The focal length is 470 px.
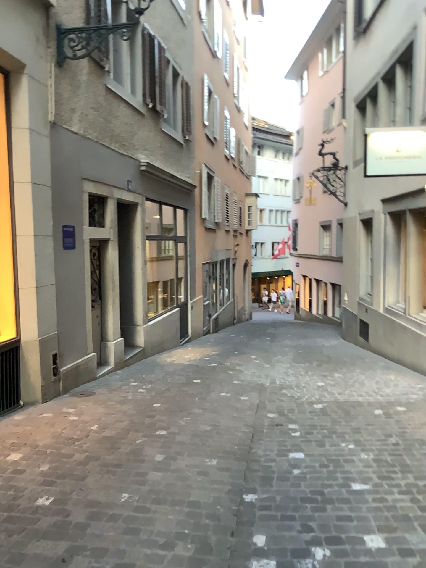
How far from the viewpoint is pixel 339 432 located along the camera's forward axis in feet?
13.1

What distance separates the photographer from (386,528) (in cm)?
250

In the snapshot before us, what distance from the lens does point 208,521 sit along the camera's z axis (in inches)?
101

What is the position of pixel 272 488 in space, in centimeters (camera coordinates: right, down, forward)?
(39, 134, 299)

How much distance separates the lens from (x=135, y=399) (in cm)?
495

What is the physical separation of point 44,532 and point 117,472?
2.50 feet

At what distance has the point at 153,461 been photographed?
334 cm

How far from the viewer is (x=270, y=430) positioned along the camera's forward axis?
13.5ft

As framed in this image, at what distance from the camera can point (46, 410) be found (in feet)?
14.8

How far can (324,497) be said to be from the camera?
2859 mm

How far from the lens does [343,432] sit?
13.1 feet

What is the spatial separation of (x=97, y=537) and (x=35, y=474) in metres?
0.90

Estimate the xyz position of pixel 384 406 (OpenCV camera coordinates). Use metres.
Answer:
(1.74, 1.30, 4.76)

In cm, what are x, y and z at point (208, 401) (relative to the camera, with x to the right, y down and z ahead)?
(-4, 131, 498)
